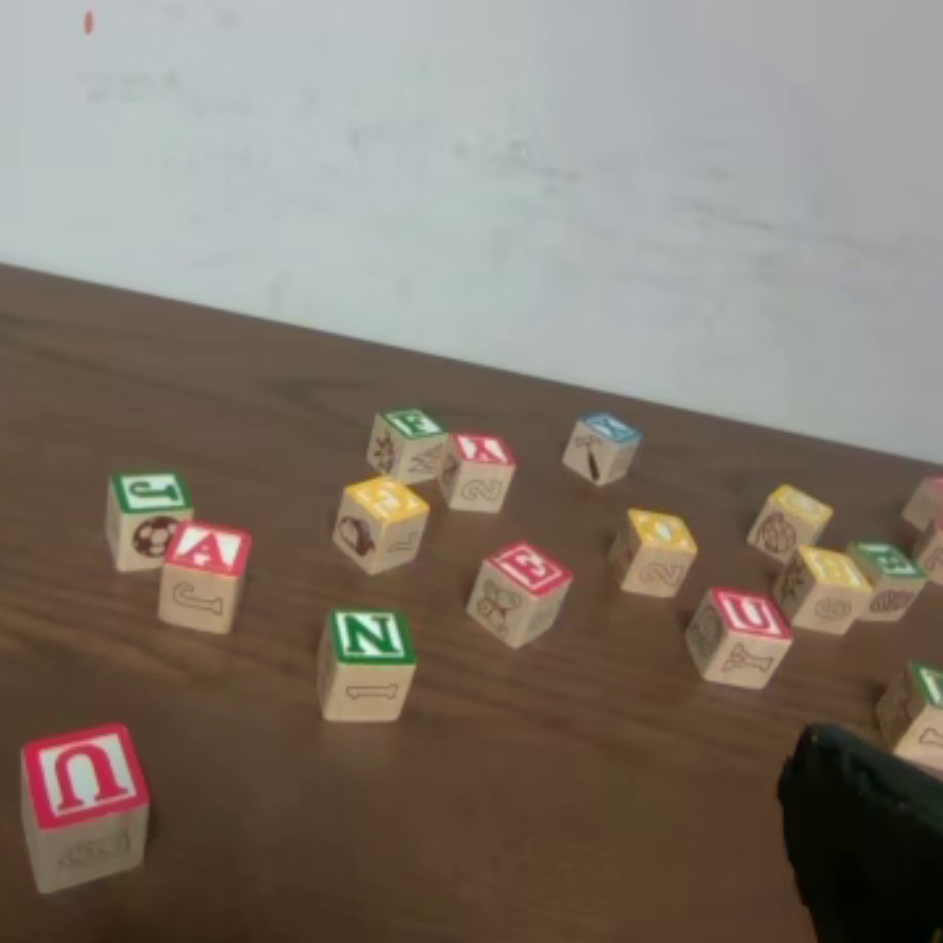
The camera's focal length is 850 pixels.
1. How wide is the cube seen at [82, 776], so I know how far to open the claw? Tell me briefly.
Probably around 1.3 inches.
